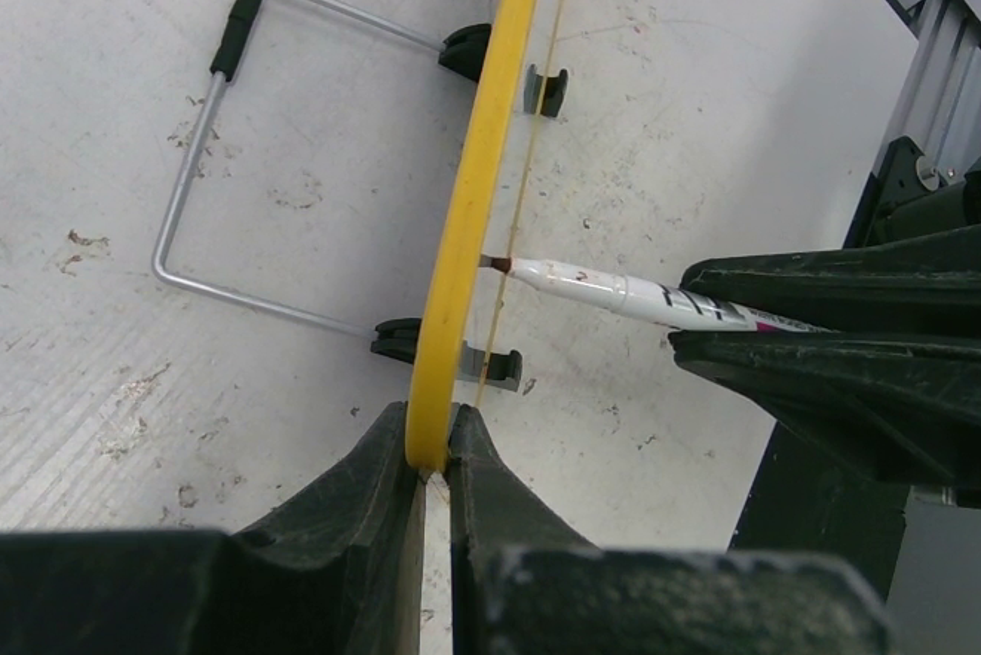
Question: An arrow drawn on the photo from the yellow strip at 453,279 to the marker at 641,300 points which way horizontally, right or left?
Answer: right

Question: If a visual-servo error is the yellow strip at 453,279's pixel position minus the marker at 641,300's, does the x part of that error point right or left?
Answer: left

